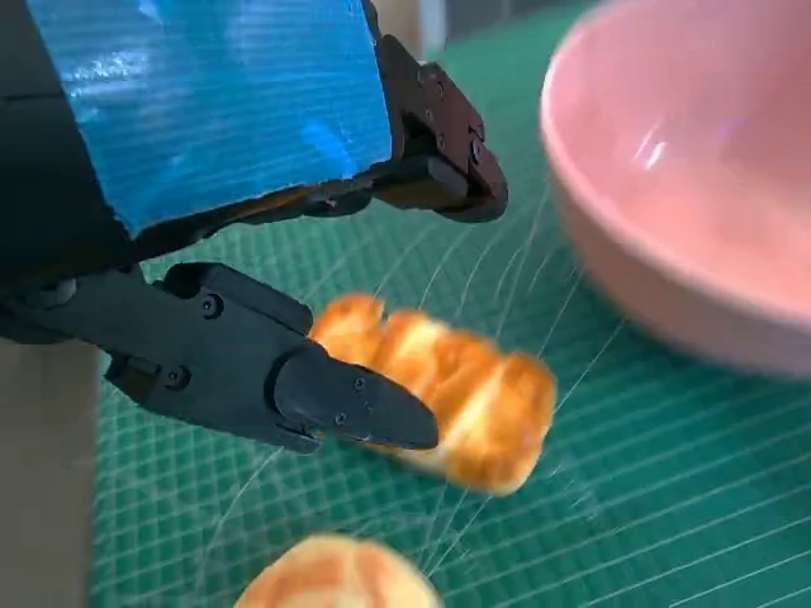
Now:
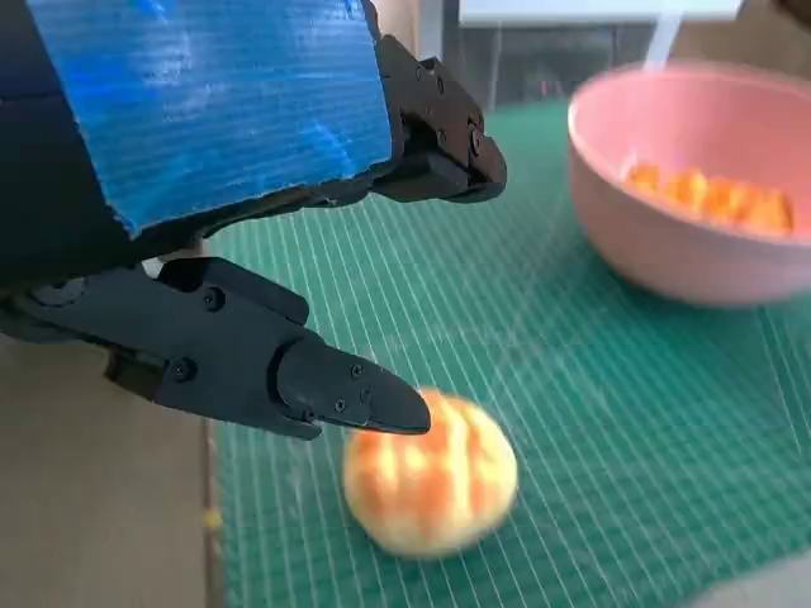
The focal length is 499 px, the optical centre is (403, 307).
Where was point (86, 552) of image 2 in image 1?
out of view
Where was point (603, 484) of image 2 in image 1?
out of view
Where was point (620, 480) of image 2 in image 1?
out of view
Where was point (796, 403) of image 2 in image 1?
out of view
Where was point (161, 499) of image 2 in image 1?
out of view
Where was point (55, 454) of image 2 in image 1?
out of view
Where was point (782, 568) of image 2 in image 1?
out of view
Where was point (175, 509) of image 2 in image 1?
out of view
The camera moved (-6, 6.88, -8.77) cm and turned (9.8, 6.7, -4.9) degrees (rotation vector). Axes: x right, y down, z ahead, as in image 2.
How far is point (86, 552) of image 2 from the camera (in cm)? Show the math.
Match in image 1: out of view, so can't triangulate
Depth ≈ 22.6 cm
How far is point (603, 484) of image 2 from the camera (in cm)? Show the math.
Match in image 1: out of view, so can't triangulate
Depth ≈ 24.8 cm
